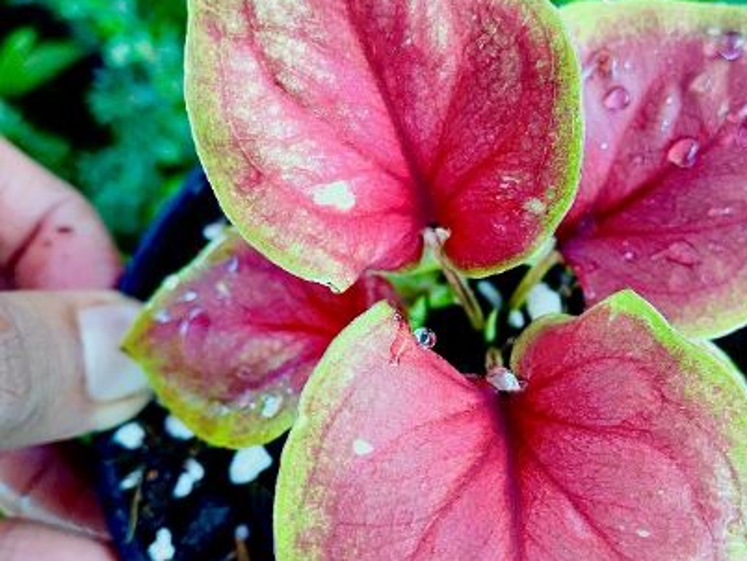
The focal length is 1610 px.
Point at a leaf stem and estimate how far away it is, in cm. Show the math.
Location: (456, 279)
Edges: (428, 231), (482, 329)
Size in the image = √((482 − 428)² + (329 − 231)²) = 112 px
Physical size ≈ 1.5 cm
Depth = focal length × physical size / size in the image = 1610 × 1.5 / 112 = 21.6 cm
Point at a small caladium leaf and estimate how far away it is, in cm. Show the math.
Location: (708, 153)
Edges: (671, 320), (742, 8)
Size in the image = √((742 − 671)² + (320 − 8)²) = 320 px
Physical size ≈ 4.0 cm
Depth = focal length × physical size / size in the image = 1610 × 4.0 / 320 = 20.1 cm
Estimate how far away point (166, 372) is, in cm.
21.1
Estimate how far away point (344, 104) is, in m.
0.18
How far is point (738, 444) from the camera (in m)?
0.18
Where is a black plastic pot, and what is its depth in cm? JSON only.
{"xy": [240, 519], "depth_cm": 23.6}
